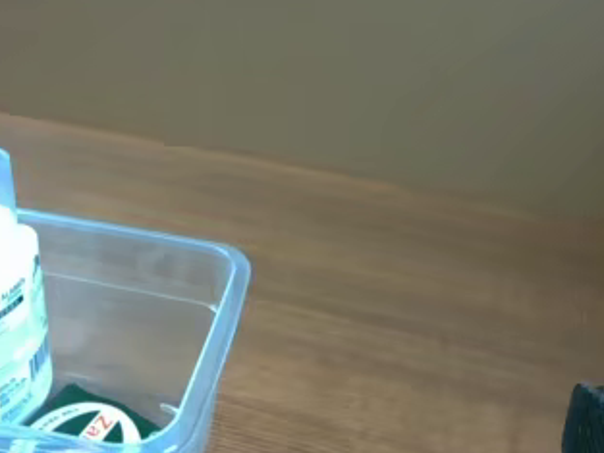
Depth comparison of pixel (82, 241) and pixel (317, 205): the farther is pixel (317, 205).
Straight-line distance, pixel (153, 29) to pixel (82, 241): 33.5 centimeters.
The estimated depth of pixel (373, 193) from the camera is 59.9 centimeters.
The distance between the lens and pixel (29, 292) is 28.9 centimeters.
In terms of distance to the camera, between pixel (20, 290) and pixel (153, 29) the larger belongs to pixel (153, 29).
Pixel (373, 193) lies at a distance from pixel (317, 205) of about 6.6 centimeters.
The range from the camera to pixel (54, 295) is 35.2 centimeters.
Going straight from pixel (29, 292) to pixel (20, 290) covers 0.9 centimeters.
